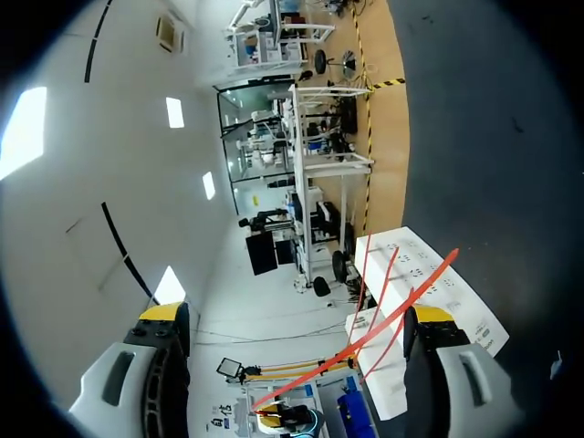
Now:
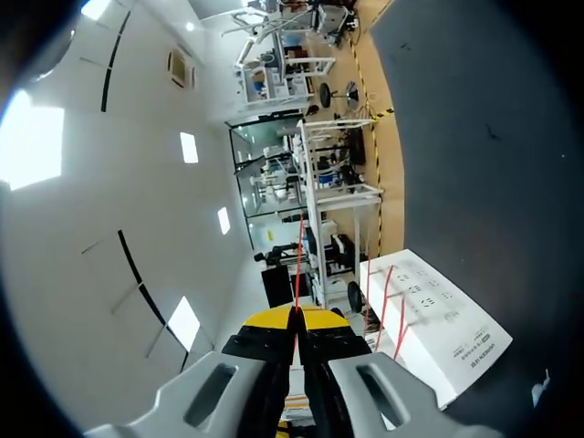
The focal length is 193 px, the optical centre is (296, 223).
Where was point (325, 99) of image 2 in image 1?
[320, 66]
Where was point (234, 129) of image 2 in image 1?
[222, 92]
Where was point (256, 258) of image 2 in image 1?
[241, 224]
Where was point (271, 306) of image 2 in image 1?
[254, 273]
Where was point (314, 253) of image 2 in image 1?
[299, 220]
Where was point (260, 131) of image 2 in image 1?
[249, 95]
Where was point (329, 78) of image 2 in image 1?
[326, 45]
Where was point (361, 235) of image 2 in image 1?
[348, 204]
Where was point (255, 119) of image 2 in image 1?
[244, 84]
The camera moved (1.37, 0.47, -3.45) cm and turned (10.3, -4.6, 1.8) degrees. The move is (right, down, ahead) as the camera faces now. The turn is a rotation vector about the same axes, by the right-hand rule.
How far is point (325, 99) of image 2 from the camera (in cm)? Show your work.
Match in image 1: (320, 66)
Lens distortion: too large to triangulate
Estimated depth ≈ 179.7 cm
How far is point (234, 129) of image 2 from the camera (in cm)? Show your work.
Match in image 1: (222, 92)
Lens distortion: too large to triangulate
Estimated depth ≈ 527.7 cm
